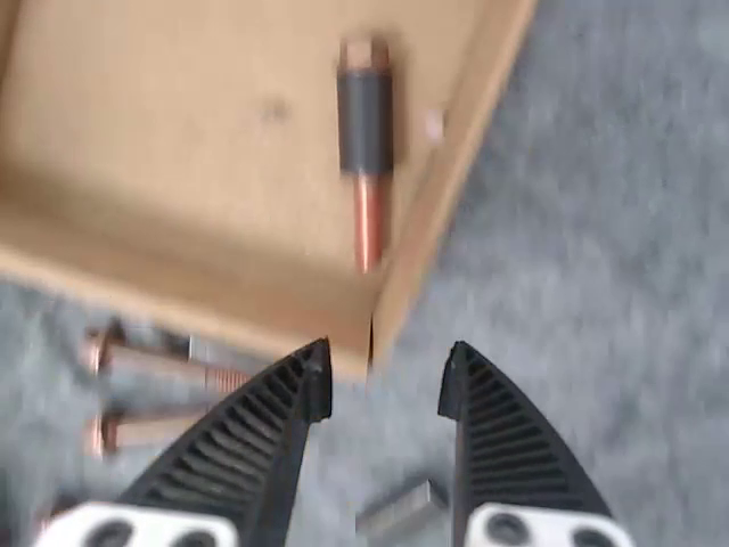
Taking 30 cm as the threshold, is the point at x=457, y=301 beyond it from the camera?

No.

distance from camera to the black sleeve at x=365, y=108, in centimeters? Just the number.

17.3

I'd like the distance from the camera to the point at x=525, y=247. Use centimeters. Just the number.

19.3

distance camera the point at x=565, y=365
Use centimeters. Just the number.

20.0

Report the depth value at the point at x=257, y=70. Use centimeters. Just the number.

18.2

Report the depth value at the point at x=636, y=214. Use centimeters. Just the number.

18.8

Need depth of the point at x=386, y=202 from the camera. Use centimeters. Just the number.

19.2

